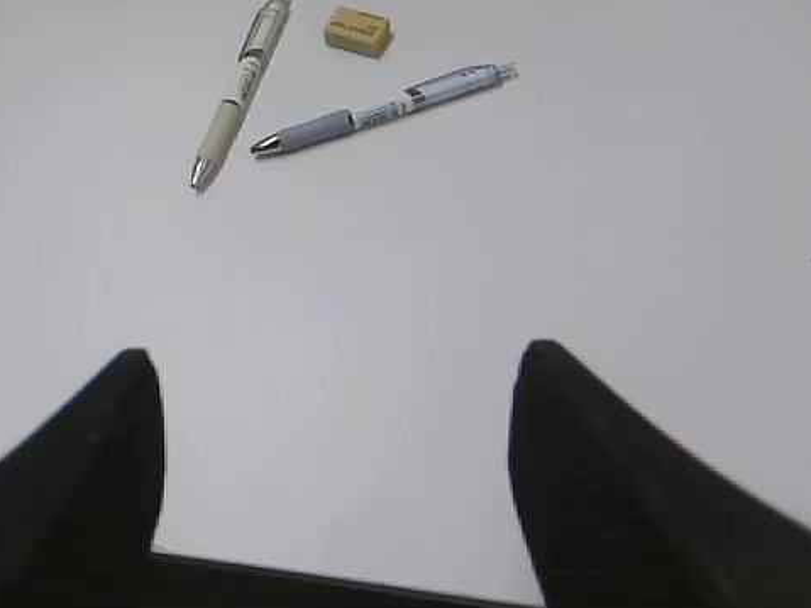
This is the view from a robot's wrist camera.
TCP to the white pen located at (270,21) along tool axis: 37.4 cm
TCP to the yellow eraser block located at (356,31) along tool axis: 35.4 cm
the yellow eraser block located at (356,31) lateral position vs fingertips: 1.6 cm right
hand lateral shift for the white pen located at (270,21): 3.1 cm left
